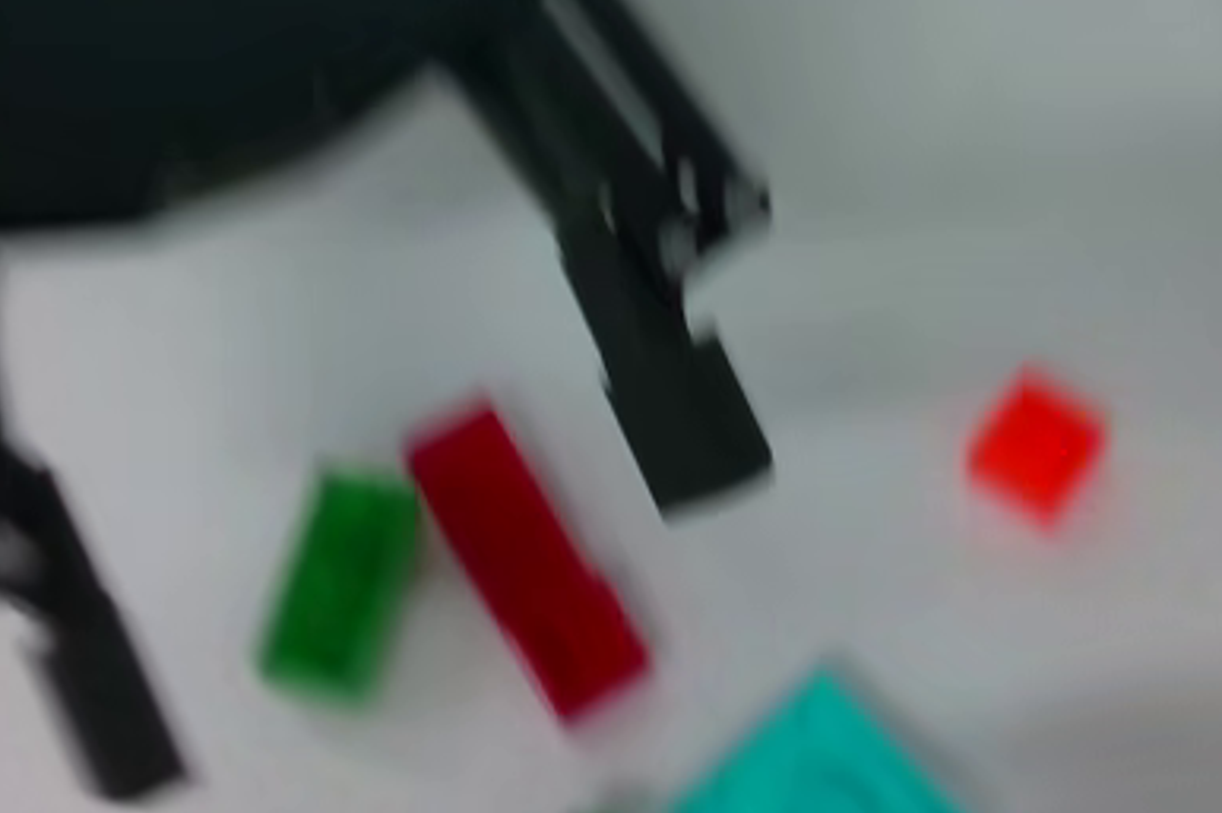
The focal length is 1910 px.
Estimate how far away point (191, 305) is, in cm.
32.3
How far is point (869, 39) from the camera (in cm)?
34.7
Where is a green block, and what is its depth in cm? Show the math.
Position in the image: (340, 577)
Opposite edges: (307, 695), (381, 473)
Apparent size = sqrt((381 - 307)^2 + (695 - 473)^2) = 234 px
Real size ≈ 3.4 cm
Depth = focal length * real size / apparent size = 1910 * 3.4 / 234 = 27.8 cm
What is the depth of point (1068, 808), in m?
0.27
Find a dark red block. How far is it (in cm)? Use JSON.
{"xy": [523, 558], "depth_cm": 28.8}
